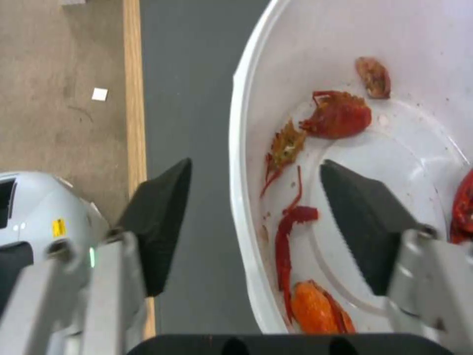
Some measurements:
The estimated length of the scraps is 5 cm.
